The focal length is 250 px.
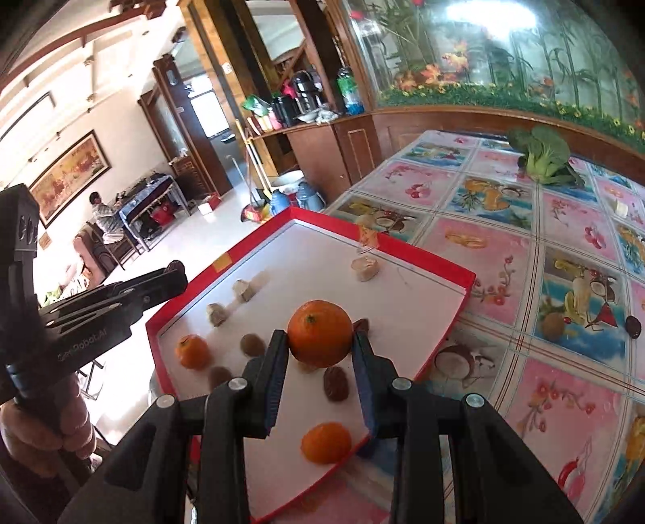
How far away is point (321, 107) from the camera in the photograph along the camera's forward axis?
4.389ft

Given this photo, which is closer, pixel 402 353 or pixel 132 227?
pixel 402 353

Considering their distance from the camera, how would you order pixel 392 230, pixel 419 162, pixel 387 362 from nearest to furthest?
pixel 387 362 < pixel 392 230 < pixel 419 162

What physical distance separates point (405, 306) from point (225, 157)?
4.294 metres

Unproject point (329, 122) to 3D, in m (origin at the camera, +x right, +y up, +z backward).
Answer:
(0.054, 0.858, -1.238)

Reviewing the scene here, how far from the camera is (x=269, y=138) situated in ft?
5.976

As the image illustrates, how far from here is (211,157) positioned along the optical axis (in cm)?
307.4

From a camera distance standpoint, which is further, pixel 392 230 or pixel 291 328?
pixel 392 230

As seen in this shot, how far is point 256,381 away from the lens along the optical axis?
0.266 ft

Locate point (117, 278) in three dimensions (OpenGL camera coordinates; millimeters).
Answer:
(-2846, -83, -2639)

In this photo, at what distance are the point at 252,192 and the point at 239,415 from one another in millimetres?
2373

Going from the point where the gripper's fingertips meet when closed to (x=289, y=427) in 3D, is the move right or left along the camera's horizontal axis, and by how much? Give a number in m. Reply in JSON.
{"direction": "left", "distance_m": 0.023}

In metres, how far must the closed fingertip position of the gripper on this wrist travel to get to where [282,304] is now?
0.125

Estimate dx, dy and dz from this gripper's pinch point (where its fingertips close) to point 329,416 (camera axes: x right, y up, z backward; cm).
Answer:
(0.6, -6.6, -2.7)

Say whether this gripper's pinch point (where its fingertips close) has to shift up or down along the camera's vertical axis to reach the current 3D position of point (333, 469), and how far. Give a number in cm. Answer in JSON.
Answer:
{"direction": "down", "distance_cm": 7.8}

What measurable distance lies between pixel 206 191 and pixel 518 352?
4.062 metres

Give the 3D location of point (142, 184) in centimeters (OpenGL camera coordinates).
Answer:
(-294.4, 147.3, -317.1)

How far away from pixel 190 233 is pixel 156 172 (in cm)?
233.2

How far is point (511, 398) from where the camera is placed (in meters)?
0.121

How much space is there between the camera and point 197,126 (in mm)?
2750

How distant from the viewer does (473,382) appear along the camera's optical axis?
14.4cm

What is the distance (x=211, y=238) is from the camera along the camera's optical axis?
2356mm

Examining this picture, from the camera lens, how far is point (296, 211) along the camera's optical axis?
33.4 centimetres

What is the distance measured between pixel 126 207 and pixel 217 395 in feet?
12.243

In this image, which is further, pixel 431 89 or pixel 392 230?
pixel 431 89

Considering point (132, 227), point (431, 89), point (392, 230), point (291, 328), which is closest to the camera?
point (291, 328)

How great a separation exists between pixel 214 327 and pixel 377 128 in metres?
1.436
